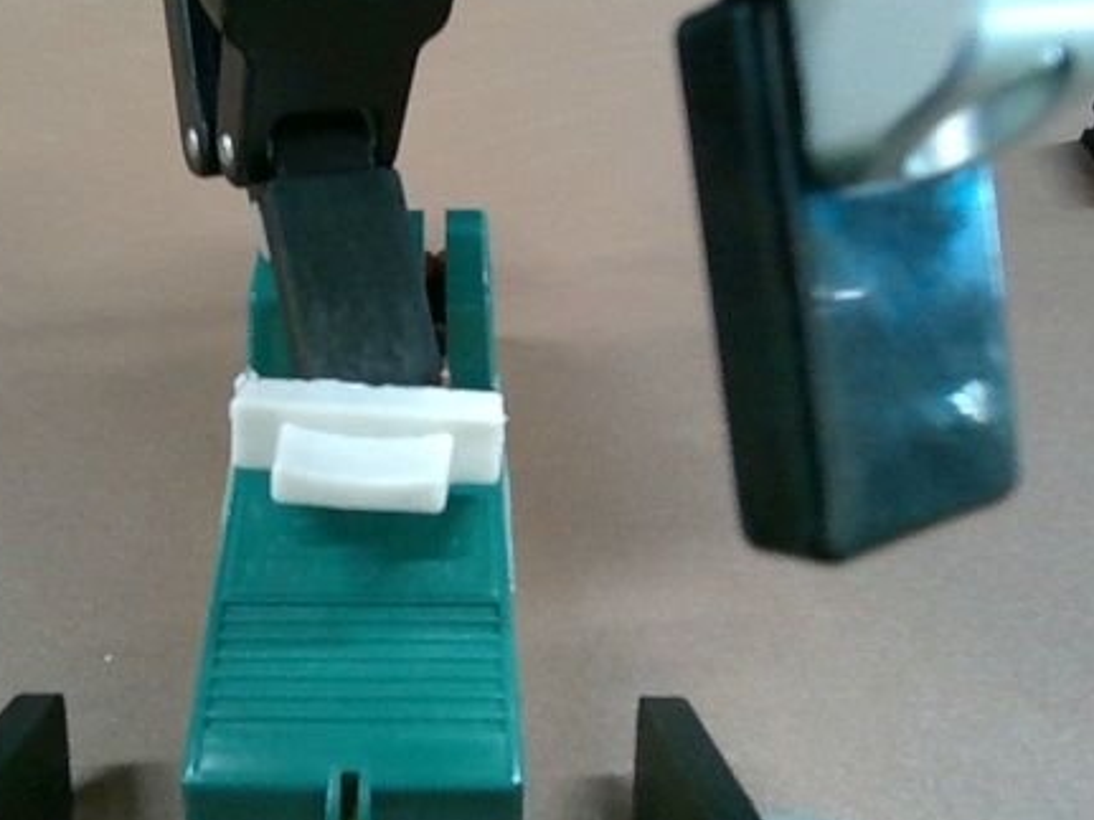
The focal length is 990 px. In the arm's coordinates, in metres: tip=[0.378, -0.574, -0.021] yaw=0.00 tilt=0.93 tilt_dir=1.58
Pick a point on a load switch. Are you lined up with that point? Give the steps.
Load switch: pixel (359, 630)
Where the gripper would land if lowered straight down: (354, 756)
Gap right in the picture ≈ 0.003 m
Gap up in the picture ≈ -0.002 m
Picture right, in the arm's axes = (cos(yaw), sin(yaw)) = (cos(0.00), sin(0.00)) = (1.000, 0.000)
Picture up, in the arm's axes = (-sin(yaw), cos(yaw)) = (0.000, 1.000)
Move = gap right × picture right + gap up × picture up = 0.003 × (1.000, 0.000) + (-0.002) × (0.000, 1.000) = (0.003, -0.002) m
Target = tip + move = (0.378, -0.574) + (0.003, -0.002) = (0.381, -0.576) m
Length of the move = √(0.003² + (-0.002)²) = 0.004 m
Lined up (within 0.02 m)? 0.004 < 0.02, so yes
